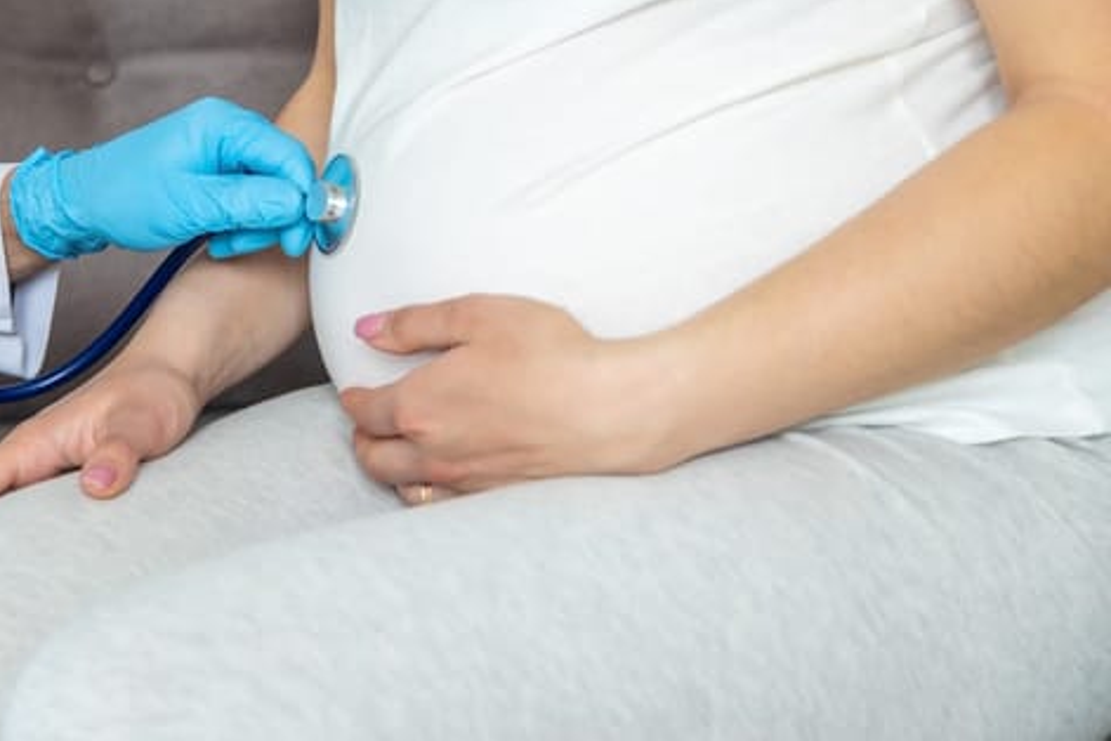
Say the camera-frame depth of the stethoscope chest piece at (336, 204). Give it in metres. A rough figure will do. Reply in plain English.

Seen from the camera, the stethoscope chest piece at (336, 204) lies at a depth of 1.17 metres.

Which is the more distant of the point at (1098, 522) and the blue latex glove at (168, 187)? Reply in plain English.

For the point at (1098, 522) versus the blue latex glove at (168, 187), the deeper object is the blue latex glove at (168, 187).

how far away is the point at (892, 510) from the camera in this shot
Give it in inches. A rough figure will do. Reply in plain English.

The point at (892, 510) is at a depth of 41 inches.

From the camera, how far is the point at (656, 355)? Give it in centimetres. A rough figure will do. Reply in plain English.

The camera is separated from the point at (656, 355) by 104 centimetres.

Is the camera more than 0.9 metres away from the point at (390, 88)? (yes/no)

yes

